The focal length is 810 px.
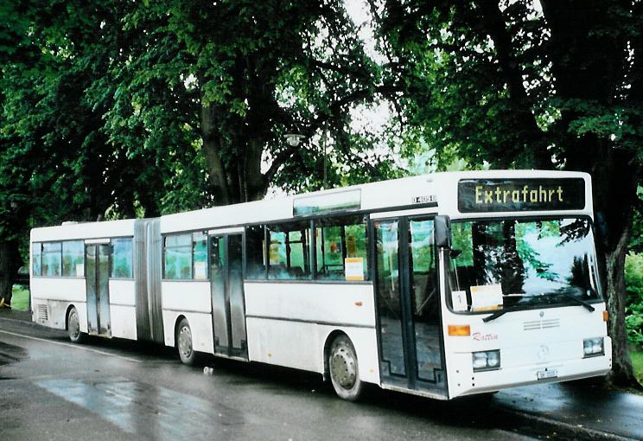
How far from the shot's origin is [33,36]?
1292 cm

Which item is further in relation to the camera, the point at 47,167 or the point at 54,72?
the point at 47,167

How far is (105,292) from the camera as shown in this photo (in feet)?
66.6

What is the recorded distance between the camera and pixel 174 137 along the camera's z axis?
2174 cm

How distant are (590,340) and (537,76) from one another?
4618 mm

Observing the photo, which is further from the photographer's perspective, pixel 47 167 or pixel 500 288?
pixel 47 167

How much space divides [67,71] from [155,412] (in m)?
16.9

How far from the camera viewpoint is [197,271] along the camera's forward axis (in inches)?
633

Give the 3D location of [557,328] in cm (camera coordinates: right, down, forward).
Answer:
(284, 130, 981)

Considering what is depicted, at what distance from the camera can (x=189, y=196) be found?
2644 cm

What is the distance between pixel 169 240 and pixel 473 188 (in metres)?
9.37

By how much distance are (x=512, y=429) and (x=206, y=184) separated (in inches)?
735

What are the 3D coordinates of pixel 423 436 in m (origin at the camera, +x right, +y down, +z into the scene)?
(1.16, 2.47, 9.30)

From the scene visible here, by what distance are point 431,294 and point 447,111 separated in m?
5.57

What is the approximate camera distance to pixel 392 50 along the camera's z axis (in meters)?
19.8

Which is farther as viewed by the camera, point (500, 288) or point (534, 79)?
point (534, 79)

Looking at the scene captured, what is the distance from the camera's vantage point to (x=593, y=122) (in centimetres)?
1077

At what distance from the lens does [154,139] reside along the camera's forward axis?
70.1 feet

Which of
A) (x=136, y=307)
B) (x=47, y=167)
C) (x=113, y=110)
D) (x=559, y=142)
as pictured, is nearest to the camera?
(x=559, y=142)

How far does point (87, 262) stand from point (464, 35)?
39.6 feet

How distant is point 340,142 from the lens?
83.2 feet

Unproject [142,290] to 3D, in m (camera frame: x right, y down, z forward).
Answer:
(-4.09, 1.61, 18.58)

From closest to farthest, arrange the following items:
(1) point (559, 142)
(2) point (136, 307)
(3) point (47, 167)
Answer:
(1) point (559, 142) → (2) point (136, 307) → (3) point (47, 167)
